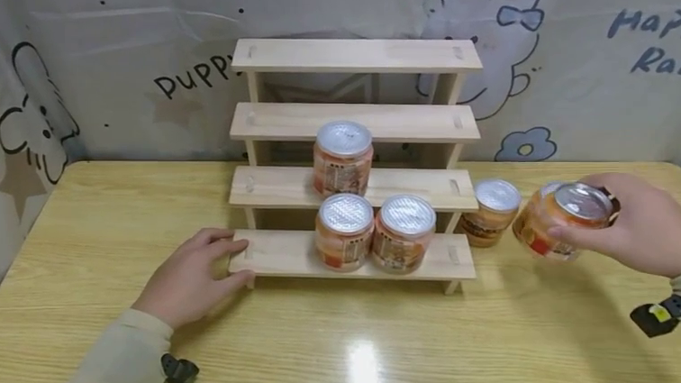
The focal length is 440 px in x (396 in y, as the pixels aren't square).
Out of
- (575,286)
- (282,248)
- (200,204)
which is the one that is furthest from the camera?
(200,204)

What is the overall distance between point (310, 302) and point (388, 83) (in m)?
0.346

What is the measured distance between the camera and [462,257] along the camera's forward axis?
552 millimetres

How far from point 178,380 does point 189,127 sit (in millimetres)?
415

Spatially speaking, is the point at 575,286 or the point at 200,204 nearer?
the point at 575,286

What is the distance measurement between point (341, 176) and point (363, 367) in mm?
241

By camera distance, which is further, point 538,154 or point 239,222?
point 538,154

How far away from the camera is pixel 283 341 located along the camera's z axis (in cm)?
52.5

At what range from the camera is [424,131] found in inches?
20.90

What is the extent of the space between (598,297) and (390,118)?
1.181 ft

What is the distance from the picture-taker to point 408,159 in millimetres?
732

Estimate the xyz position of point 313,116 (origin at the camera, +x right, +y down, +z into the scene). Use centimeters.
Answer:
(-3.4, -10.6, 56.0)

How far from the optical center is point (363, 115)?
561 mm

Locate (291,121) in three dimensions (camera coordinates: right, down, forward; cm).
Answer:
(-6.1, -9.7, 54.4)

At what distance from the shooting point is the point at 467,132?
21.14 inches

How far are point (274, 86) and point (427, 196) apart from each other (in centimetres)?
27.4

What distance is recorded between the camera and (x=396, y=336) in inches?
20.98

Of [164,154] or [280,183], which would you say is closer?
[280,183]

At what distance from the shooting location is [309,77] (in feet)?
2.004

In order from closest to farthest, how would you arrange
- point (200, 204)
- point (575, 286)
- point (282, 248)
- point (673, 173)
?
point (282, 248) < point (575, 286) < point (200, 204) < point (673, 173)

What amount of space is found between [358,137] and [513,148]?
0.367 m

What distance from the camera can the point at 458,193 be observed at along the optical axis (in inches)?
21.52

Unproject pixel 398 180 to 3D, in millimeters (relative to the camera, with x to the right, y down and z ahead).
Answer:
(71, -16, 555)
